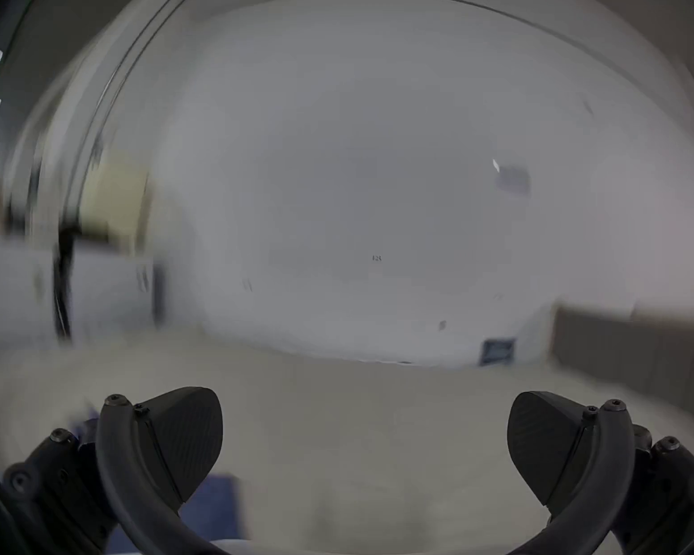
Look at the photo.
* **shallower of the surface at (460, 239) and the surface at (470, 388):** the surface at (470, 388)
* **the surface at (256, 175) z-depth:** 1260 mm
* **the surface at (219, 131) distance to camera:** 1297 mm
